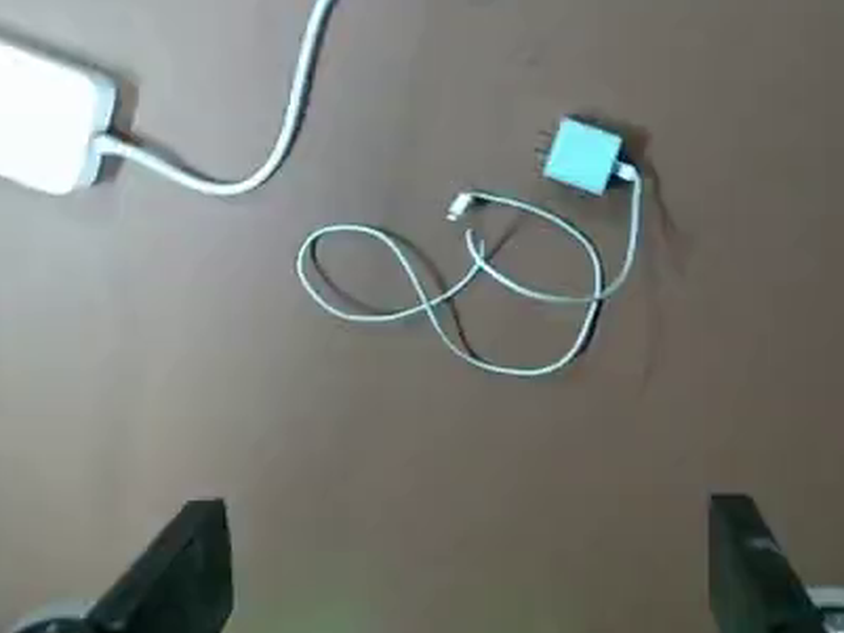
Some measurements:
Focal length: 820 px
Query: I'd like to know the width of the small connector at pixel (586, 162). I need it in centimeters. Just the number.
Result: 4.9
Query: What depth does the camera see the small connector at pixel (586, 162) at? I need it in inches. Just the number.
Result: 22.0
